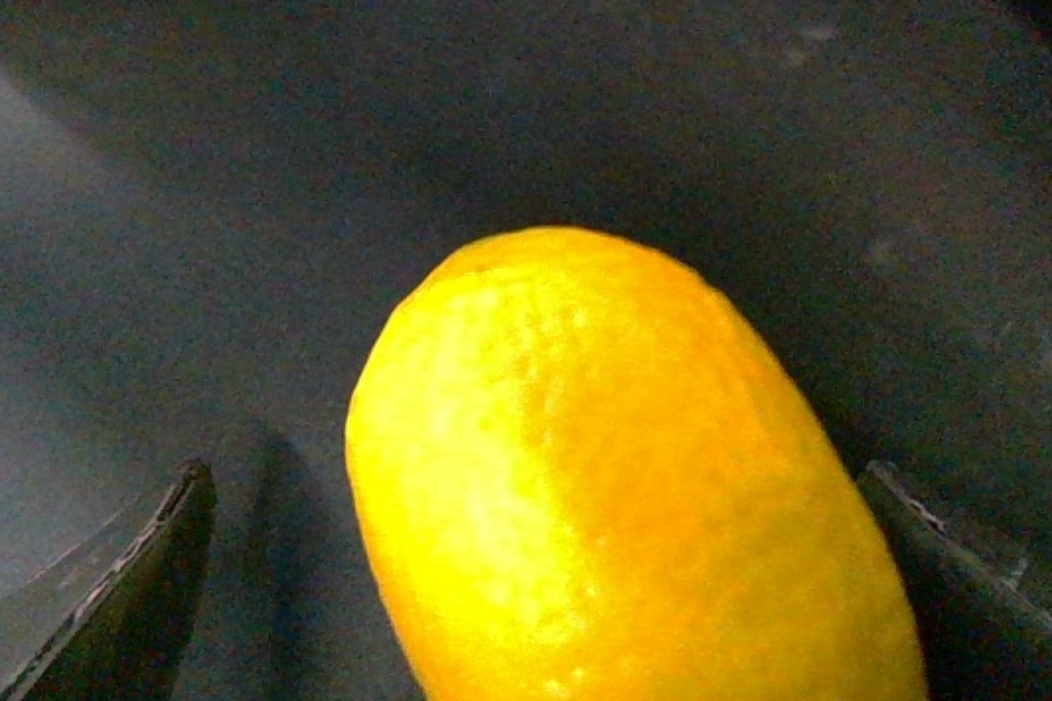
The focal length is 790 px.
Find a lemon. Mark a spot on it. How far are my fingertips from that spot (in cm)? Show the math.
Where the fingertips would meet: pixel (525, 490), depth ≈ 10.0 cm
Lemon: pixel (622, 504), depth ≈ 7.4 cm
Forward = object depth − fingertip depth = 7.4 − 10.0 = -2.6 cm
Right of the fingertips ≈ 0.7 cm
Down from the fingertips ≈ -0.5 cm
Total distance = √(forward² + right² + down²) = √((-2.6)² + 0.7² + (-0.5)²) = 2.7 cm
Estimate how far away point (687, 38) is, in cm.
15.7
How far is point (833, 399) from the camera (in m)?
0.133
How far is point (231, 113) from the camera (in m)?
0.146
